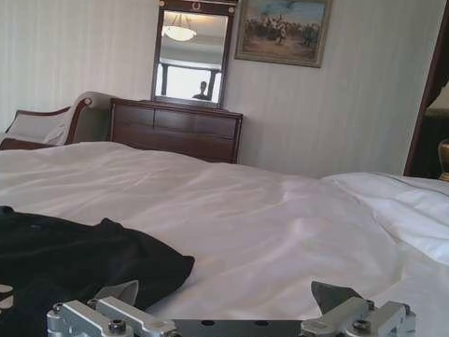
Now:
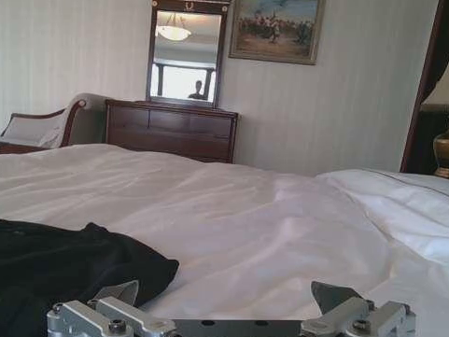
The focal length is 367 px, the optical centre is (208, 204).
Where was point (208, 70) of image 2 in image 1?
[213, 71]
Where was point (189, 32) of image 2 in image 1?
[194, 32]
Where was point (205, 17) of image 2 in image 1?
[212, 18]
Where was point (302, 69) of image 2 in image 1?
[307, 72]
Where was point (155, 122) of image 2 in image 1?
[160, 122]
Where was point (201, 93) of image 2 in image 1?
[205, 94]
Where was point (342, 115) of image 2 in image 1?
[346, 118]
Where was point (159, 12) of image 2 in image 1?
[165, 12]
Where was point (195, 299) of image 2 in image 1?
[212, 295]
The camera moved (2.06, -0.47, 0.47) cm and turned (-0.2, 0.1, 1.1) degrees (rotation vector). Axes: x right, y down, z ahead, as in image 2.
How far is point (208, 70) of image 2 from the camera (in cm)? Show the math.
Same point in image 1: (213, 71)
Lens distortion: small
Corrected for the turn = (213, 71) rotated by (0.2, -0.1, -1.1) degrees = (210, 69)
Parallax in x = 210 - 208 = 2 px, too small to triangulate
Depth ≈ 346.1 cm
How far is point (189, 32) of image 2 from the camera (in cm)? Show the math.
Same point in image 1: (194, 32)
Lens distortion: small
Corrected for the turn = (194, 32) rotated by (0.2, -0.1, -1.1) degrees = (190, 31)
Parallax in x = 190 - 189 = 1 px, too small to triangulate
Depth ≈ 340.0 cm
